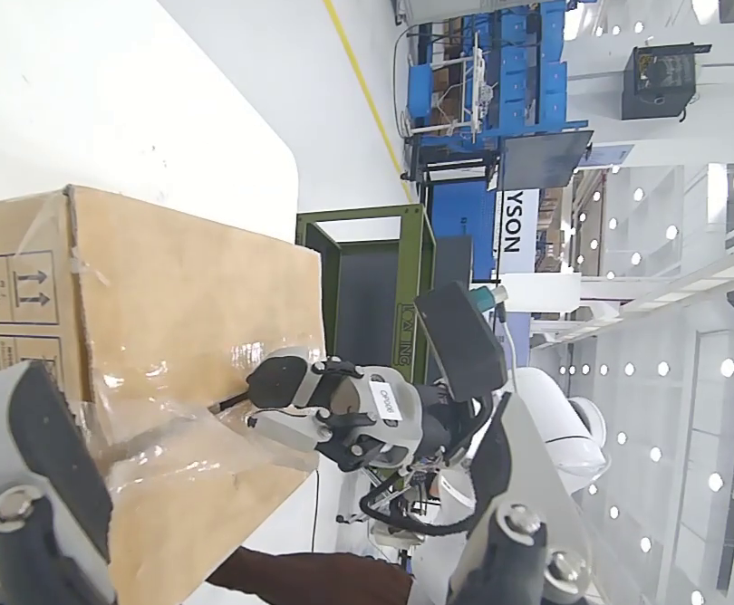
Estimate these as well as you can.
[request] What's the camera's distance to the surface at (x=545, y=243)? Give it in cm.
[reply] 728.9
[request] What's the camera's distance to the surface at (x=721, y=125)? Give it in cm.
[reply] 564.9
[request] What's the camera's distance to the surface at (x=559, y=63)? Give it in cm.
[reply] 568.2
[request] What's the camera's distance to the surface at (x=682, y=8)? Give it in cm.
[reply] 565.6
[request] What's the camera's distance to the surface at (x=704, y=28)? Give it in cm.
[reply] 534.2
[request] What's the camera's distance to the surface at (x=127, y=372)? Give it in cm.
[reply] 19.1
